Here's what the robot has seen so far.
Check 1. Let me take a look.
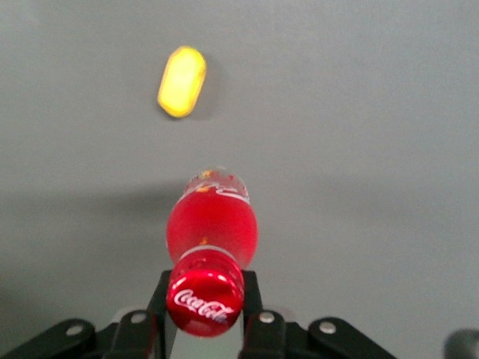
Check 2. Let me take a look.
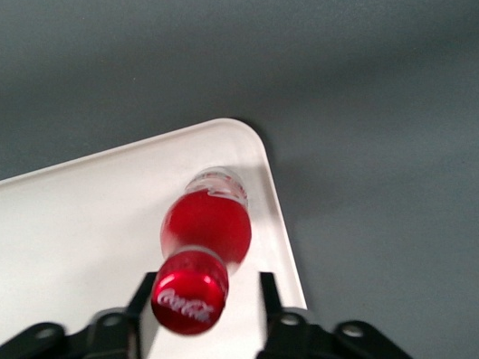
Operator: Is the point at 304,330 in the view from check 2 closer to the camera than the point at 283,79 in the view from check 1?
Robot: Yes
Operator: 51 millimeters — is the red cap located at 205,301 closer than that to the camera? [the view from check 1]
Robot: No
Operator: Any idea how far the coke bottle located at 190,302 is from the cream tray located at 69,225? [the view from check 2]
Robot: 218 millimeters
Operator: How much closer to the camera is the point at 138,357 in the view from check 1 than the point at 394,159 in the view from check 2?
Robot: 208 millimeters
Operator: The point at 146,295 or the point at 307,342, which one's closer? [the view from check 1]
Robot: The point at 307,342
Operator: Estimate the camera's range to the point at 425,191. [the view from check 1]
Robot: 503 millimeters
